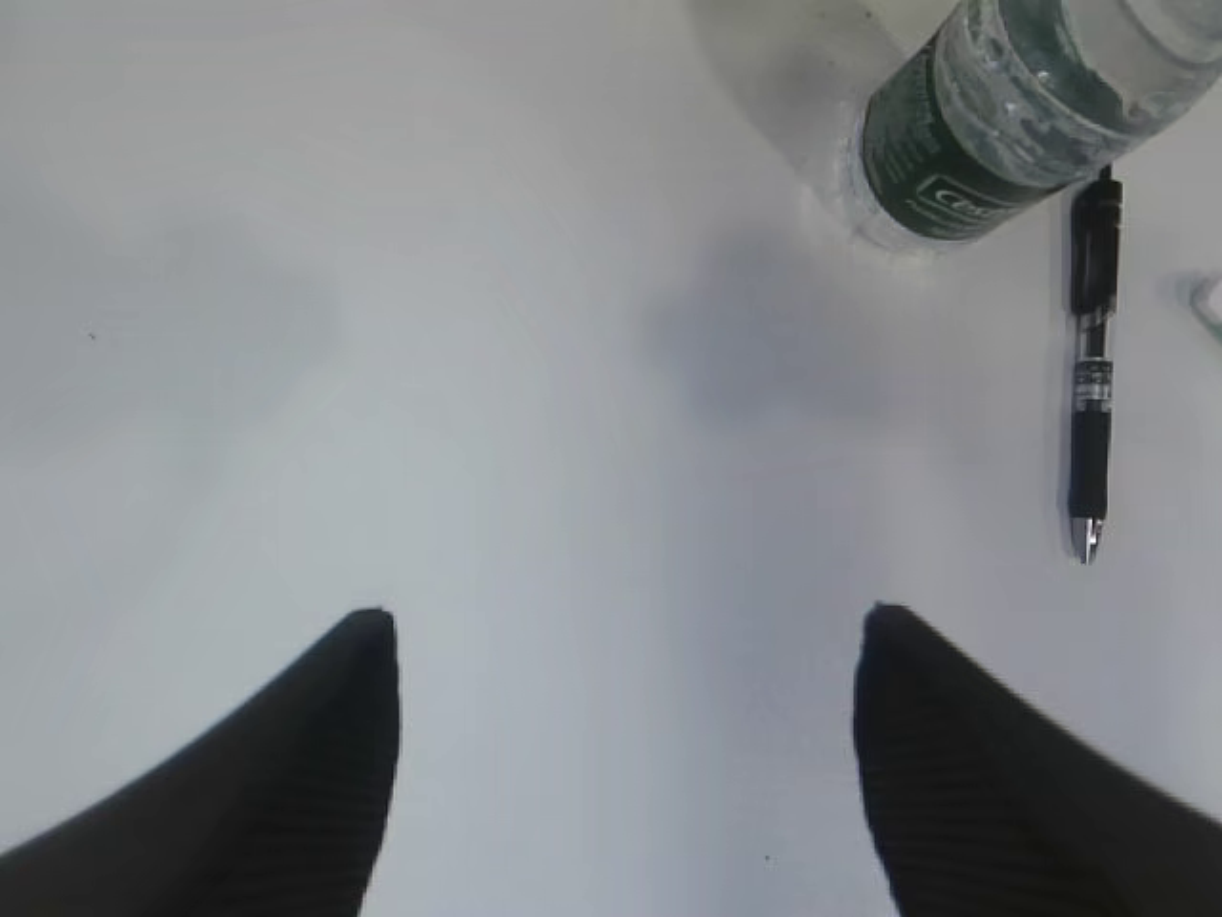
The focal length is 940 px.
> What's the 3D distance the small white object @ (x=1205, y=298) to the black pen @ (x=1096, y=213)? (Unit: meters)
about 0.052 m
